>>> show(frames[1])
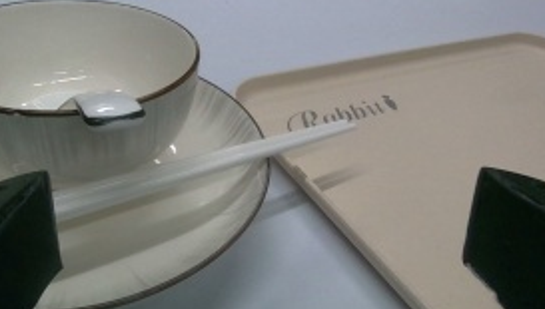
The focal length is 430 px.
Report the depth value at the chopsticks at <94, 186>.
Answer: I'd say 6.6 in.
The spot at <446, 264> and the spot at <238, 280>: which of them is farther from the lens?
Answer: That would be the spot at <446, 264>.
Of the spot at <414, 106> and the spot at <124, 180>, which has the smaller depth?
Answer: The closer one is the spot at <124, 180>.
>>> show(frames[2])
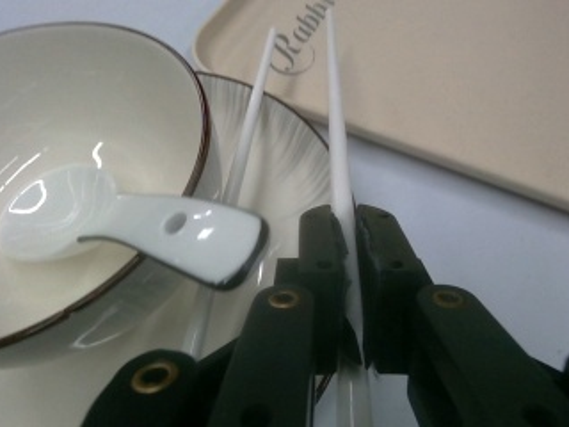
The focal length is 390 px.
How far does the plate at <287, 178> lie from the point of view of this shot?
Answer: 6.9 in or so.
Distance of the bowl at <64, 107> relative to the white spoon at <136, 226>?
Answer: Roughly 3.6 in.
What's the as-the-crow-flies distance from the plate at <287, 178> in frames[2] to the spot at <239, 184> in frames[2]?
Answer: I get 0.9 in.
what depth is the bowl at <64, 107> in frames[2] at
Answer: Around 6.0 in.
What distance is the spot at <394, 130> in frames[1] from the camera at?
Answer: About 12.1 in.
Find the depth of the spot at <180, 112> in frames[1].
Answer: 7.3 in or so.
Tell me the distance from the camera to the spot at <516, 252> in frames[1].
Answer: Looks like 3.3 in.
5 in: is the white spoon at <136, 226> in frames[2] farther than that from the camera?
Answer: Nope.
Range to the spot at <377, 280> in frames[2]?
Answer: 3.0 in, roughly.
